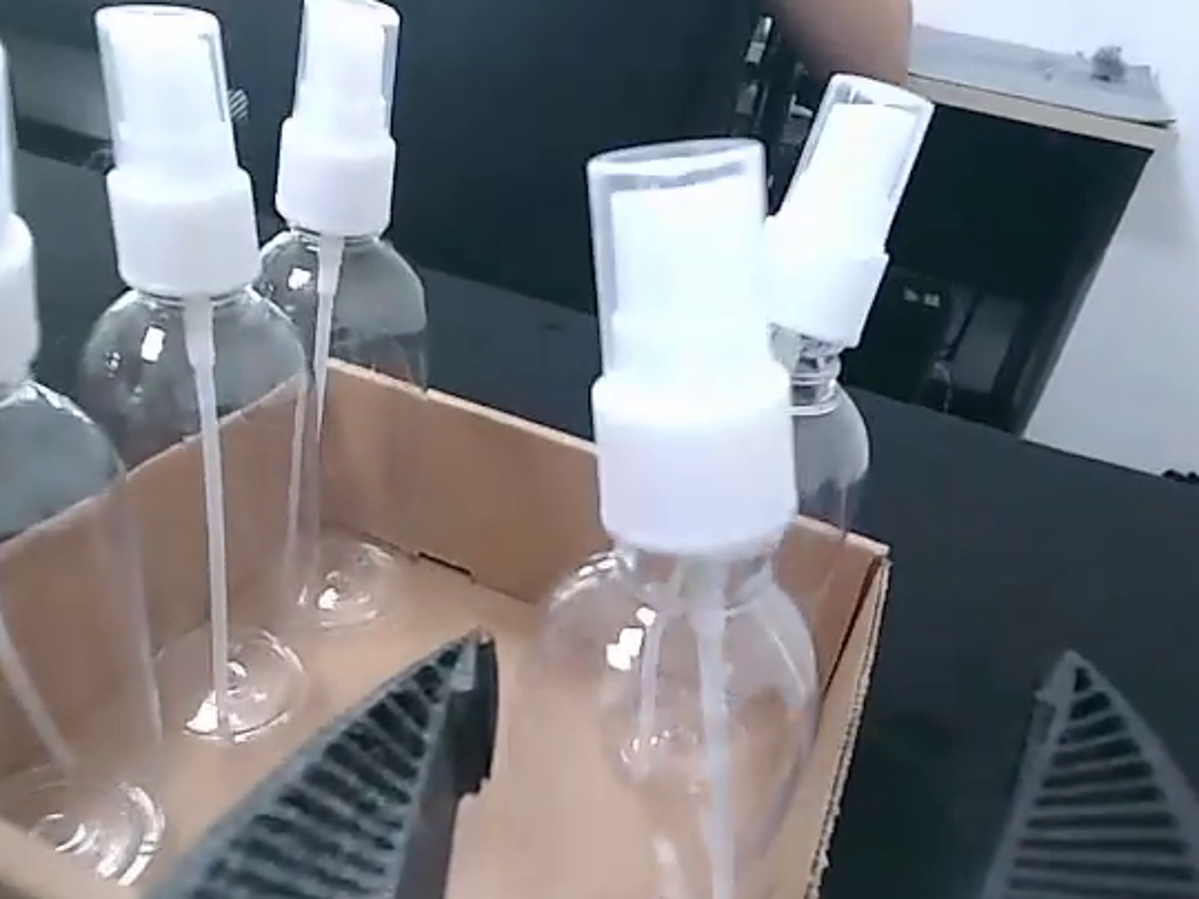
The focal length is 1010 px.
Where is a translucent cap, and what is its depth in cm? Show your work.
Pixel: (347, 29)
Endpoints: (300, 62), (393, 70)
Size in the image = √((393 − 300)² + (70 − 62)²) = 93 px
True size ≈ 1.7 cm
Distance from the camera = focal length × true size / size in the image = 1010 × 1.7 / 93 = 18.5 cm
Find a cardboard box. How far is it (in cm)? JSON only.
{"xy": [485, 493], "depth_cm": 25.3}
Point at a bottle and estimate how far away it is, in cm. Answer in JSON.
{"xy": [1, 456], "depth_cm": 13.2}
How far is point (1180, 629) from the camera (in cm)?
28.9
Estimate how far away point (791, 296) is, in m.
0.172
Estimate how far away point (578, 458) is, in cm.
24.0
